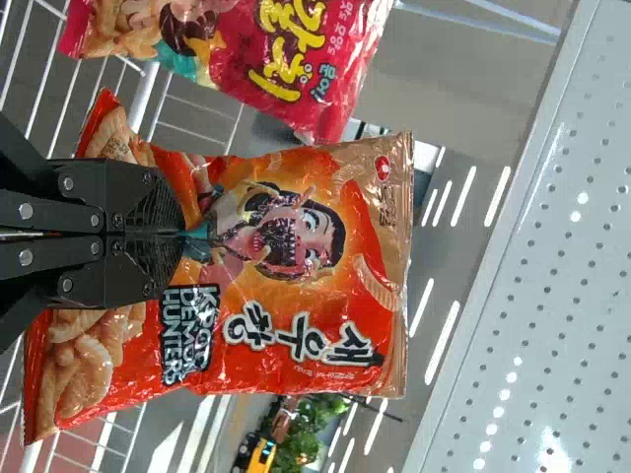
<question>Camera-to-pixel [558, 386] range? Don't use digits.</question>
<answer>thirty-two centimetres</answer>
<question>depth of pixel [307, 249]
Don't use digits.</question>
<answer>twenty centimetres</answer>
<question>What's the camera's distance to pixel [527, 305]? Don't use digits.</question>
<answer>thirty-two centimetres</answer>
<question>From the camera, how far is pixel [496, 352]? Don't use digits.</question>
<answer>thirty-three centimetres</answer>
<question>What distance separates pixel [528, 439] from pixel [527, 305]? Don't use digits.</question>
<answer>eleven centimetres</answer>
<question>From the camera, how far is pixel [332, 344]? Don't use digits.</question>
<answer>twenty-two centimetres</answer>
